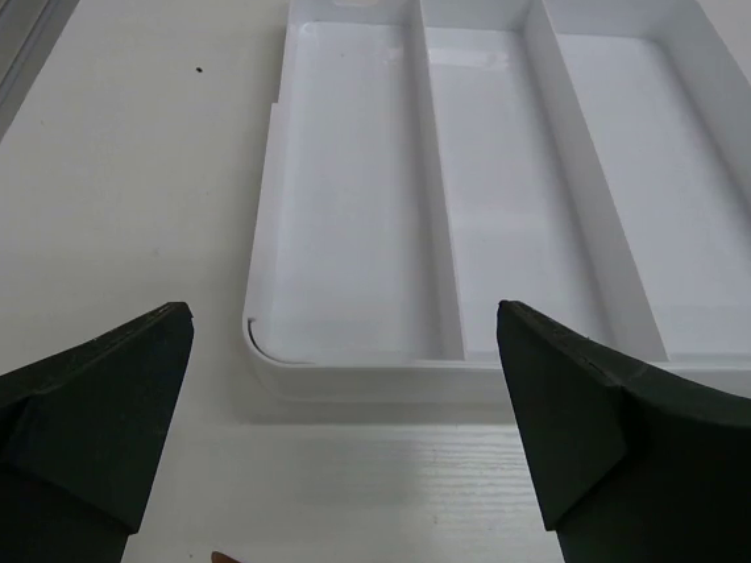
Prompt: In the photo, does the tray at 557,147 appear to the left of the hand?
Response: no

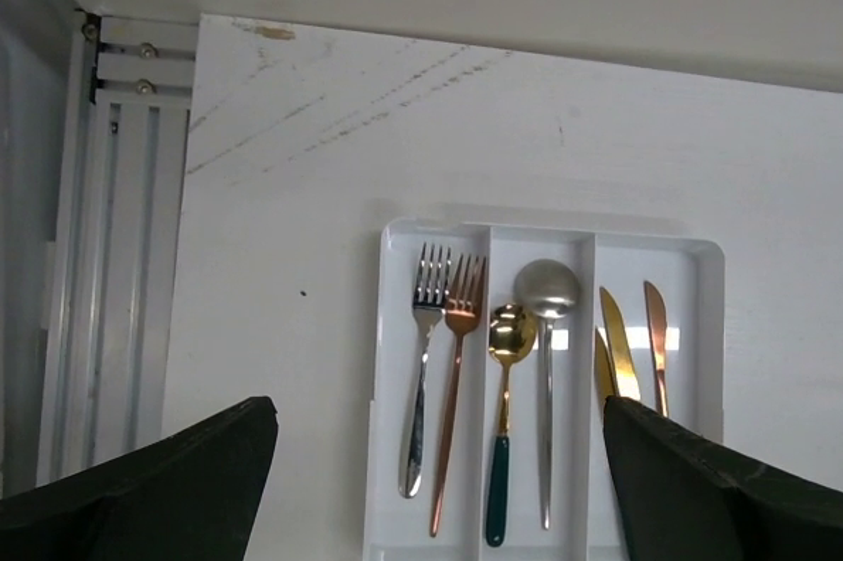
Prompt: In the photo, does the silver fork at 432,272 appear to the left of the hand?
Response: yes

